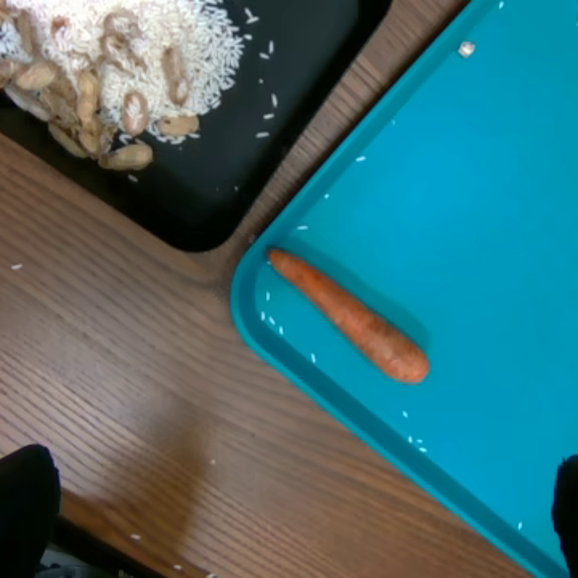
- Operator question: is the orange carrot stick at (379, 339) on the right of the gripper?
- yes
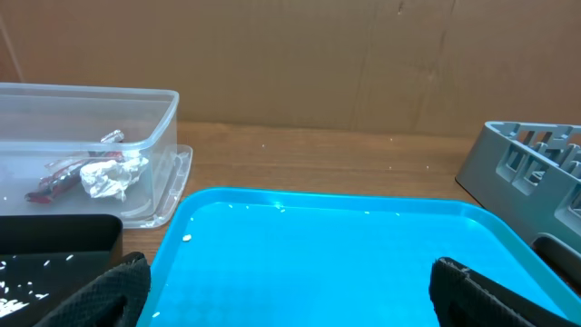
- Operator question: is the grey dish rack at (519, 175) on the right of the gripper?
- yes
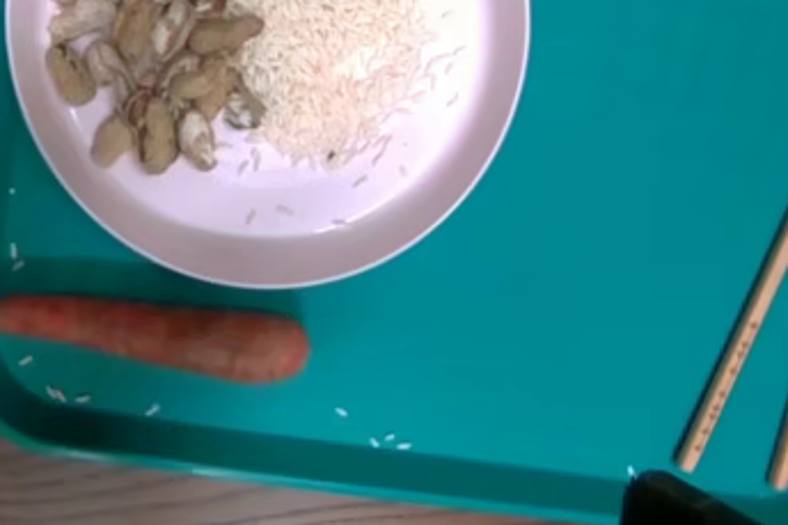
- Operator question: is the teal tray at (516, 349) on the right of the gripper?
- yes
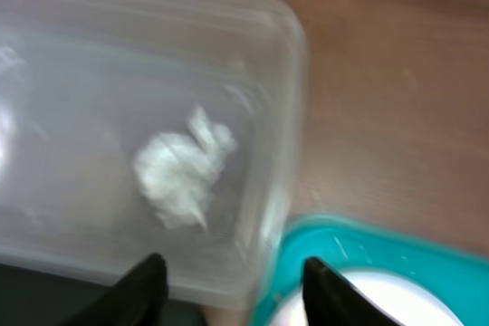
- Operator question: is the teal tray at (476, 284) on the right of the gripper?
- yes
